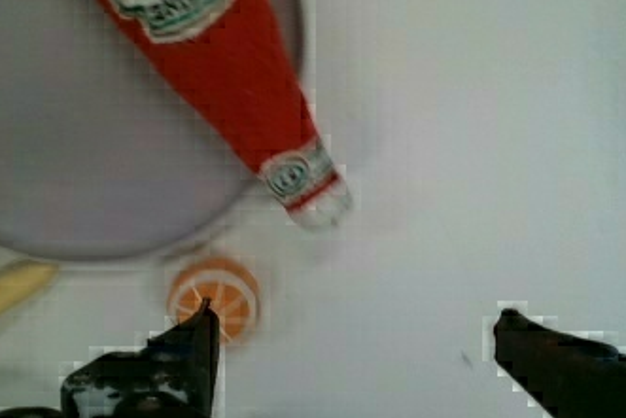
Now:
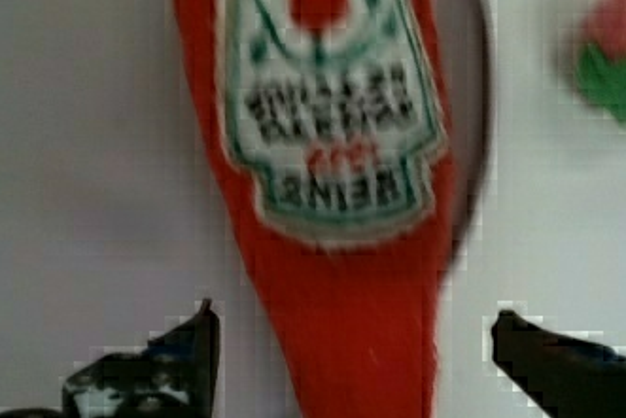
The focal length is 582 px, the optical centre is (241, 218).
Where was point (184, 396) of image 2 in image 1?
on the gripper
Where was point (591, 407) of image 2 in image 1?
on the gripper
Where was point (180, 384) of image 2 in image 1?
on the gripper
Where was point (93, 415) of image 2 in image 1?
on the gripper
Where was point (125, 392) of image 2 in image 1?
on the gripper
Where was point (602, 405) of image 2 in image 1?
on the gripper
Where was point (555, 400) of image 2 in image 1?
on the gripper
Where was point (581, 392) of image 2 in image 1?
on the gripper
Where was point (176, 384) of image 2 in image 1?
on the gripper
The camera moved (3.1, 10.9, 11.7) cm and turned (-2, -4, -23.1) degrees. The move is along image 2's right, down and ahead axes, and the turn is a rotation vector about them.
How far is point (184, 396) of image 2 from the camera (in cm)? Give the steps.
Match in image 1: it moves with the camera, so can't triangulate
Depth ≈ 10.7 cm
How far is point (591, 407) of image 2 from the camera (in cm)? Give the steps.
Match in image 1: it moves with the camera, so can't triangulate
Depth ≈ 12.6 cm
